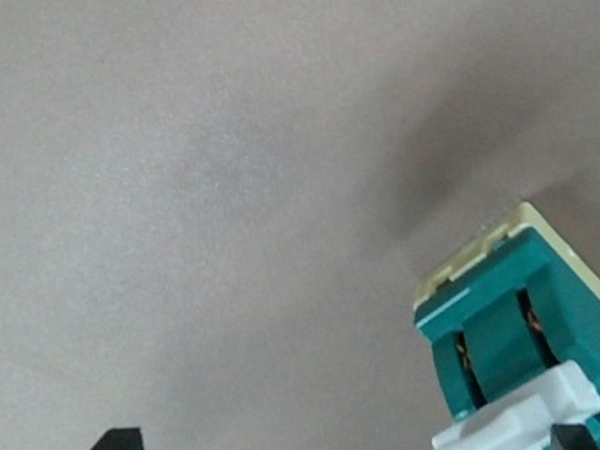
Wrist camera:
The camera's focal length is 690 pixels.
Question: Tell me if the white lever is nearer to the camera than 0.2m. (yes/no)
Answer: Yes

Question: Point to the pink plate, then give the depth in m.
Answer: No pink plate in view, so I can't say.

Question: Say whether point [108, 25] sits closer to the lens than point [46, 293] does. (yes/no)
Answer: Yes

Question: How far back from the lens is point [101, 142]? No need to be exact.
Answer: Roughly 0.22m from the viewpoint.

